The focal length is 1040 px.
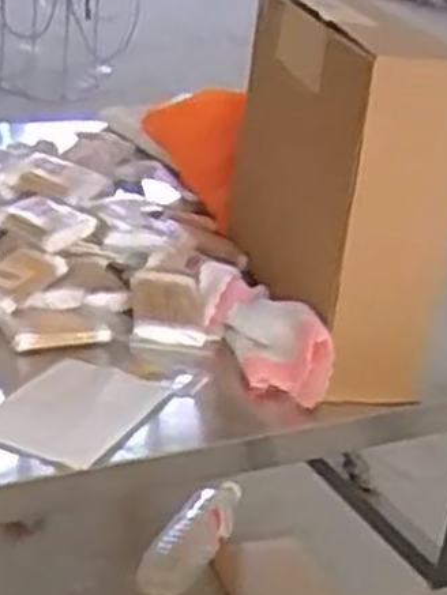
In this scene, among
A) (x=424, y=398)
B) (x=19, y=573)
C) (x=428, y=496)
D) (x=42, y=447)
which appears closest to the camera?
(x=42, y=447)

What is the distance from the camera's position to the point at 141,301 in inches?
35.03

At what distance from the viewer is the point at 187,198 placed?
1.168m

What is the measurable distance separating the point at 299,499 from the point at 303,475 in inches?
1.38

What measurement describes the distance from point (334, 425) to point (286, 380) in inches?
1.97

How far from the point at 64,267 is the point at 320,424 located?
0.829 ft

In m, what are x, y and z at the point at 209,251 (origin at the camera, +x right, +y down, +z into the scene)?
(-0.013, -0.043, 0.969)

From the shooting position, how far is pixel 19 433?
2.256ft

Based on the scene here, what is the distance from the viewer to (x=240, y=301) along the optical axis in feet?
2.805

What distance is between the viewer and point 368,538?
4.473ft

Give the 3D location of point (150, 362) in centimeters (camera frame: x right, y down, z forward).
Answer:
(-5.7, 5.1, 81.8)

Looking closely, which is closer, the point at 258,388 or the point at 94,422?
the point at 94,422

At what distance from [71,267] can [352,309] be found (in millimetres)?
252

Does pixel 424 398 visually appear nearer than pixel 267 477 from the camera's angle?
Yes

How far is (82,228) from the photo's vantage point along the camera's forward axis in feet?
2.932

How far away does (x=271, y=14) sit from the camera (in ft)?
3.249

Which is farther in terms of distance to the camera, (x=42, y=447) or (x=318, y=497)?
(x=318, y=497)

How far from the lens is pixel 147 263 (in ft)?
3.005

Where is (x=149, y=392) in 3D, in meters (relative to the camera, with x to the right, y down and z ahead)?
(-0.053, 0.069, 0.752)

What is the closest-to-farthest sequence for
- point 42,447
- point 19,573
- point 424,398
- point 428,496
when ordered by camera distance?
point 42,447
point 424,398
point 19,573
point 428,496

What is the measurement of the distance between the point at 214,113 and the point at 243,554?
57.5 centimetres

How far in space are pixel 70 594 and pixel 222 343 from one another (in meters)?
0.559

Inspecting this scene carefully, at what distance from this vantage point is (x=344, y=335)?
762 mm
